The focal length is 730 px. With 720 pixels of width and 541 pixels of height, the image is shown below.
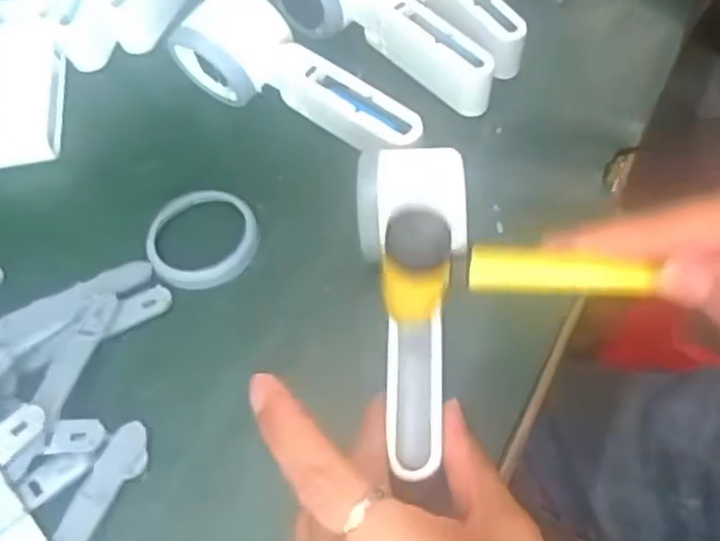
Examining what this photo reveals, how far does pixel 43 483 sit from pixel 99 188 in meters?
0.176

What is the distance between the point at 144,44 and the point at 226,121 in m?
0.094

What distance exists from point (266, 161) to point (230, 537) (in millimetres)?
204

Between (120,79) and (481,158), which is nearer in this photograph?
(481,158)

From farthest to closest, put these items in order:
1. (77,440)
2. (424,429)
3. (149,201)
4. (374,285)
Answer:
1. (149,201)
2. (374,285)
3. (77,440)
4. (424,429)

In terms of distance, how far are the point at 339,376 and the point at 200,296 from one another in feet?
0.279

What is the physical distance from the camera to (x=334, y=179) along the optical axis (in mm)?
429

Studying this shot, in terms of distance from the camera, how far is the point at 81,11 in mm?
481

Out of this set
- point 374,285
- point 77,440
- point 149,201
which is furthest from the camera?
point 149,201

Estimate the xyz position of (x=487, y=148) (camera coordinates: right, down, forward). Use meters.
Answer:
(0.078, -0.075, 0.429)

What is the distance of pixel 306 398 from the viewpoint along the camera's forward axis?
375 mm

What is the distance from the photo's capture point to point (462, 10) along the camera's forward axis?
17.20 inches

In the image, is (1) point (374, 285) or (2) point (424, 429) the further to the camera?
(1) point (374, 285)

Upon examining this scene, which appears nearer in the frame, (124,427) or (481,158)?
(124,427)

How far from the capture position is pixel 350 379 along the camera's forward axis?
1.243 feet

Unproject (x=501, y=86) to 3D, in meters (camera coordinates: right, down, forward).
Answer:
(0.092, -0.119, 0.449)

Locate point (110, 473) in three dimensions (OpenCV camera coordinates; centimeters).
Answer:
(-10.6, 8.7, 35.5)

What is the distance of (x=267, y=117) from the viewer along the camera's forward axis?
0.458m

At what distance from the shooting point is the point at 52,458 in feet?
1.170

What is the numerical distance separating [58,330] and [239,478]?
0.119 m

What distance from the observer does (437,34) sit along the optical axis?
0.421 m

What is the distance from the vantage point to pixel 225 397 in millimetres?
376
